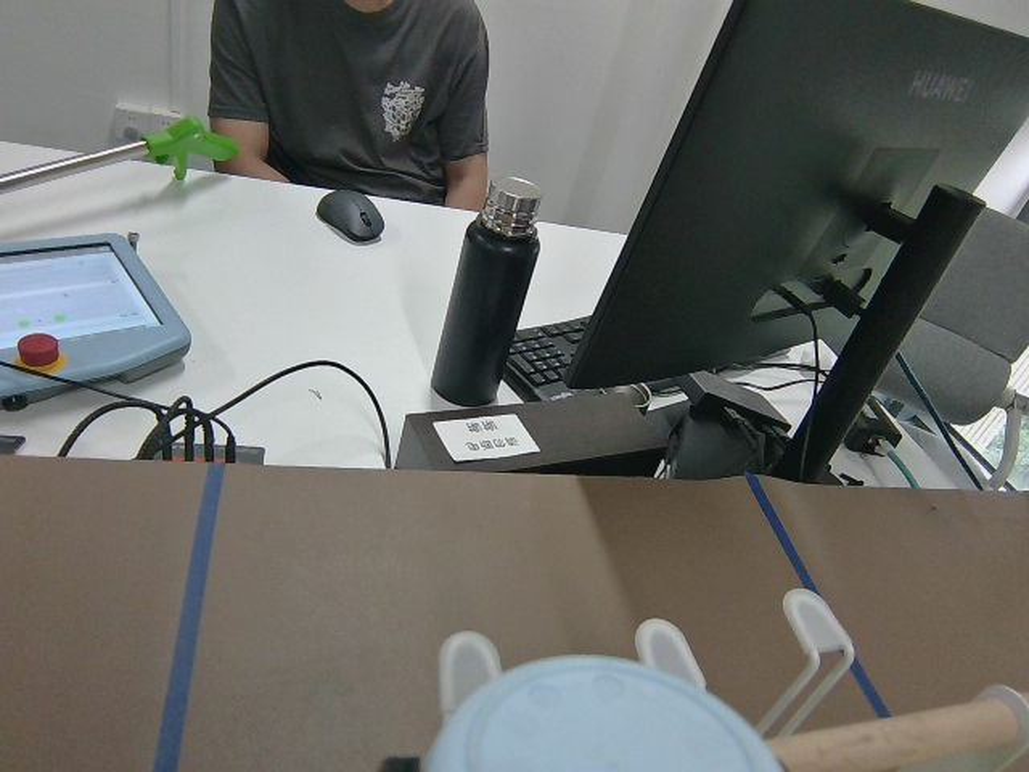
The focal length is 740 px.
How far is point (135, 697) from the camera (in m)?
0.347
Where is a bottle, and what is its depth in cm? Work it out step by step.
Position in the image: (502, 245)
Opposite edges: (453, 282), (523, 300)
Span in pixels = √((523 − 453)² + (300 − 282)²) = 72 px
True span ≈ 6.7 cm
Depth = focal length × true span / span in pixels = 740 × 6.7 / 72 = 68.9 cm
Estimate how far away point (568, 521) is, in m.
0.513
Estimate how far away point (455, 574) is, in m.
0.452
